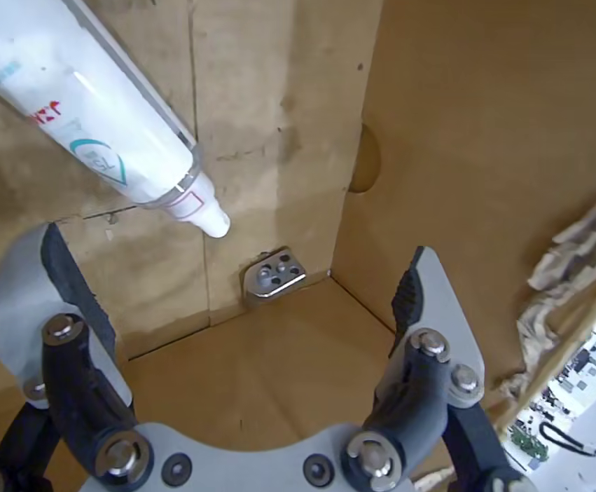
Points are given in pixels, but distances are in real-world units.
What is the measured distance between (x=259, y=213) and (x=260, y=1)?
113 mm

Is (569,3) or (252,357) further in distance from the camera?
(252,357)

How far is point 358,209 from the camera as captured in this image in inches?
9.89

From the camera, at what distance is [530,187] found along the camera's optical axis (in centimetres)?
16.4

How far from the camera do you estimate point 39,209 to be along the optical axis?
5.23 inches

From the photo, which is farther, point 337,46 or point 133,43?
point 337,46

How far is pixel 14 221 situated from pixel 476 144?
0.222 meters

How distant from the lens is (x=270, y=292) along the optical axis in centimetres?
23.7

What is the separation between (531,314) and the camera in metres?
0.170

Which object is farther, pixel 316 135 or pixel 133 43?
pixel 316 135

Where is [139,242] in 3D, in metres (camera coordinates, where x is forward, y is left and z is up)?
(0.173, 0.086, 0.002)

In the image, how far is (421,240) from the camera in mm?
217

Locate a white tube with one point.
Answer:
(64, 90)

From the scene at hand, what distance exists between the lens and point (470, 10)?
160mm

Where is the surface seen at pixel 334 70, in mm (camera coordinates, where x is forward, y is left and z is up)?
(191, -21, 99)

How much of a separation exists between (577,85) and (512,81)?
0.025m

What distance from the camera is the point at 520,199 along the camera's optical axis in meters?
0.169

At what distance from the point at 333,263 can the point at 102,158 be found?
8.34 inches
